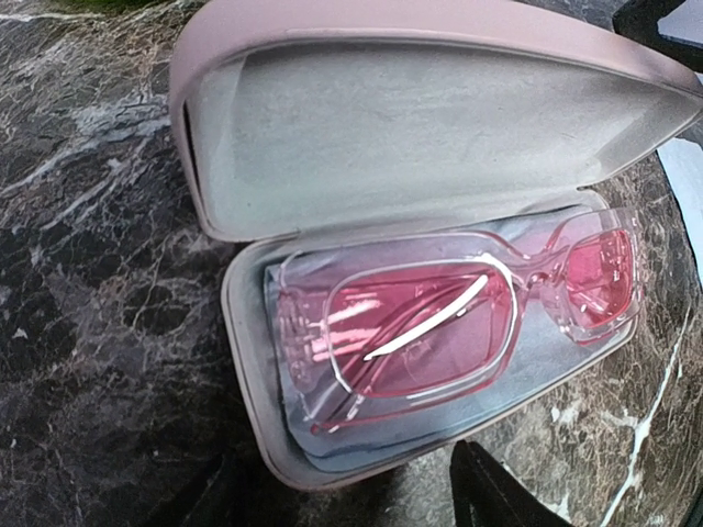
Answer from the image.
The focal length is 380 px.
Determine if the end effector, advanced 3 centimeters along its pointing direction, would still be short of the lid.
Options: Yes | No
No
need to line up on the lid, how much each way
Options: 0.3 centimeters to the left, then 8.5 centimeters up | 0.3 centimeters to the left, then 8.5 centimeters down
0.3 centimeters to the left, then 8.5 centimeters up
